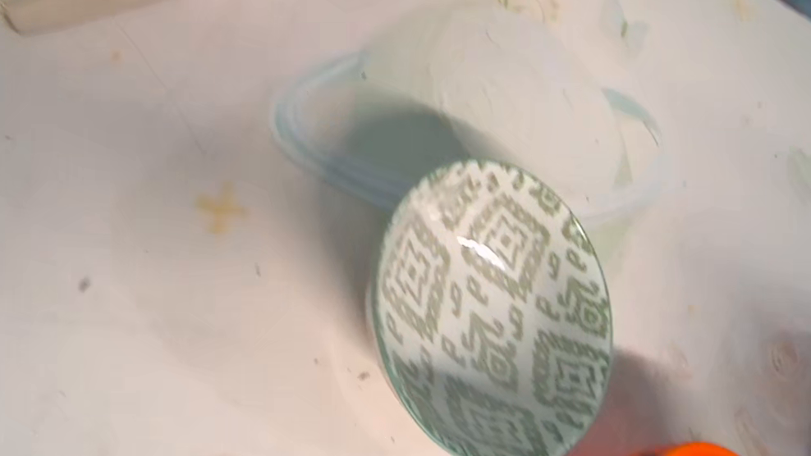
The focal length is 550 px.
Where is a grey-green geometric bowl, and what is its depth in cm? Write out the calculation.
Location: (490, 314)
Edges: (379, 353), (604, 278)
Apparent size = √((604 − 379)² + (353 − 278)²) = 237 px
Actual size ≈ 11.1 cm
Distance = focal length × actual size / apparent size = 550 × 11.1 / 237 = 25.8 cm
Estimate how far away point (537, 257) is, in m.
0.27
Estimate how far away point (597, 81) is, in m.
0.38
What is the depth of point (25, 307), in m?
0.21
